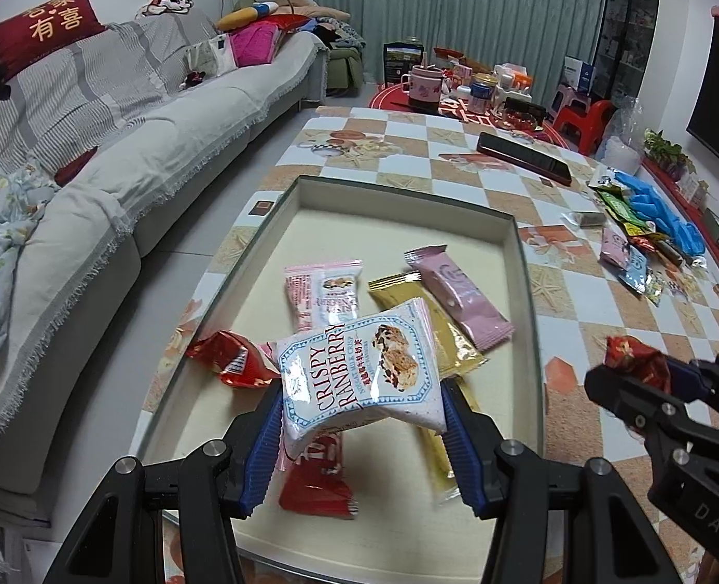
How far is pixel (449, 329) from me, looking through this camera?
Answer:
0.191 m, roughly.
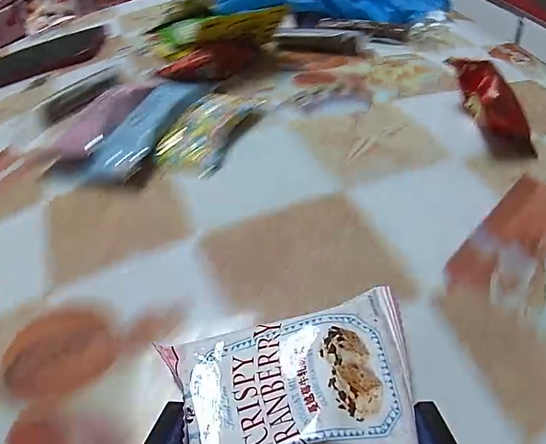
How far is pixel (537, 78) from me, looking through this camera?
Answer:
0.277 m, roughly.
